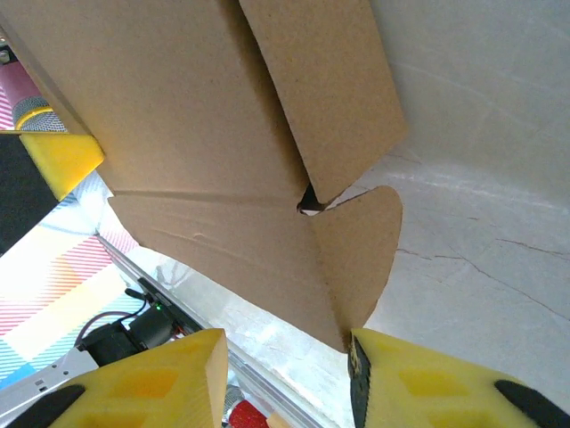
(1) Under 8cm from the camera, point [513, 345]?
A. No
B. Yes
Solution: A
(2) Under 6cm from the camera, point [479, 150]?
A. No
B. Yes
Solution: A
(3) Under 6cm from the camera, point [354, 389]?
A. Yes
B. No
Solution: B
